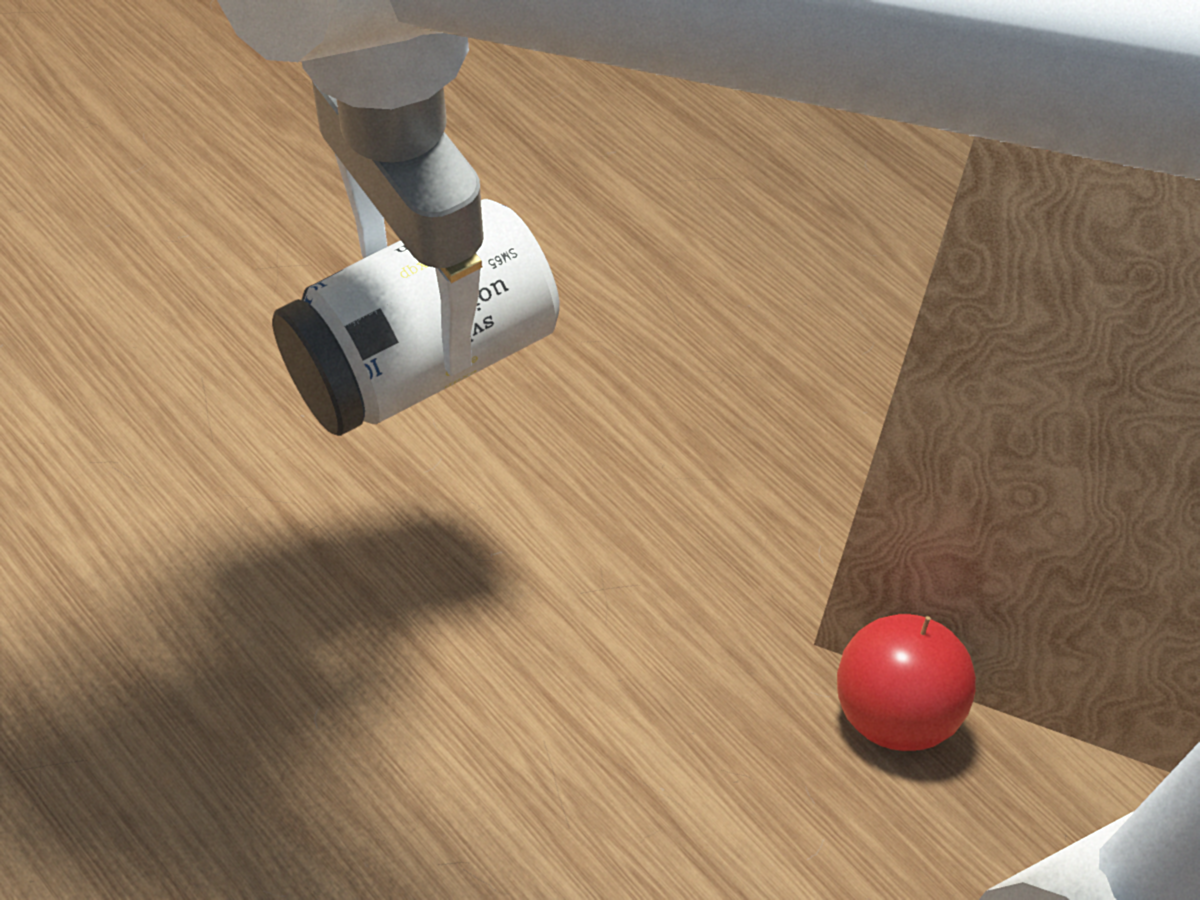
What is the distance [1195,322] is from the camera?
1.294m

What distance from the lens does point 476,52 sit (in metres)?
1.932

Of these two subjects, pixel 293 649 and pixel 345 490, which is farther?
pixel 345 490

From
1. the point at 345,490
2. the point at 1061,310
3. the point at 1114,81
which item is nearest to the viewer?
the point at 1114,81

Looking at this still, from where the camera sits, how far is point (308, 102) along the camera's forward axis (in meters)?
1.824

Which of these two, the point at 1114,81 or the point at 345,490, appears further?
the point at 345,490

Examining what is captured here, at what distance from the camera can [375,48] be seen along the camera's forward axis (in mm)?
1115

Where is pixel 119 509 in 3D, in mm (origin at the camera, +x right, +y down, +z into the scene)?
(-250, 31, 1430)

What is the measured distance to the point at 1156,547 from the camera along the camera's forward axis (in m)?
1.361

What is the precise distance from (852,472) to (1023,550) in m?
0.223

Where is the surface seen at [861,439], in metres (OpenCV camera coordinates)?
(0.155, -0.006, 1.626)

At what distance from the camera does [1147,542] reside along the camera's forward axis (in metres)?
1.361

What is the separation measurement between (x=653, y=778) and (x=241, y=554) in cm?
24.9

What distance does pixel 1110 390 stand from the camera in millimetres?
1325

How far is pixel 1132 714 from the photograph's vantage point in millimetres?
1415

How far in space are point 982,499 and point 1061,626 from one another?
3.23 inches

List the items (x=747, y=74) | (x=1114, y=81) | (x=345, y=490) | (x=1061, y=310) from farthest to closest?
(x=345, y=490)
(x=1061, y=310)
(x=747, y=74)
(x=1114, y=81)

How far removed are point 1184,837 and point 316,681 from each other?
0.501 m

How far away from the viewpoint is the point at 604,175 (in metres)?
1.824

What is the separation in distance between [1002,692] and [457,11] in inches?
21.68

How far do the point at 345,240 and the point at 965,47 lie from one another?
0.829 metres

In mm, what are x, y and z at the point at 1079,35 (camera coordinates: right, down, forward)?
(154, -133, 884)
